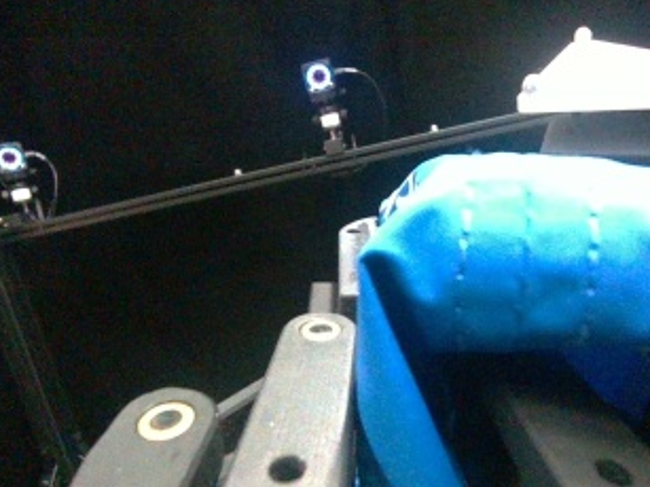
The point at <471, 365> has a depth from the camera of 7 centimeters.
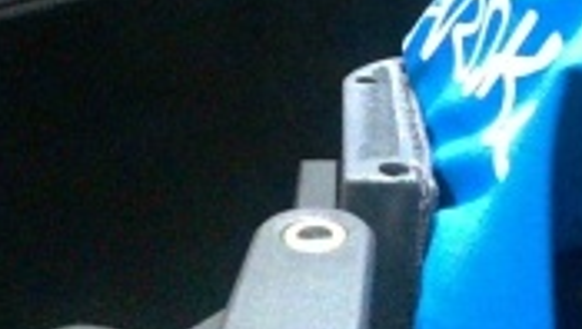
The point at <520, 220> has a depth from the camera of 7 centimeters.
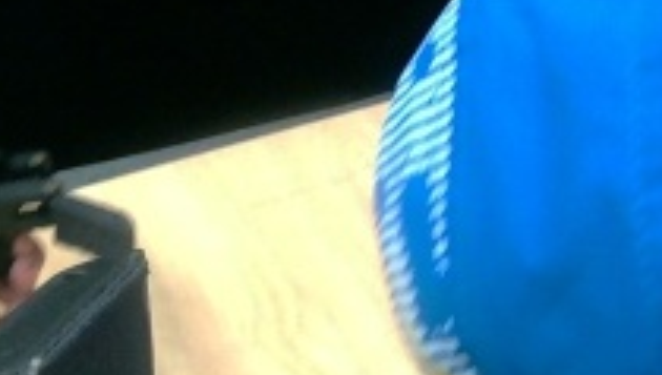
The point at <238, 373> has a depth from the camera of 35 centimeters.
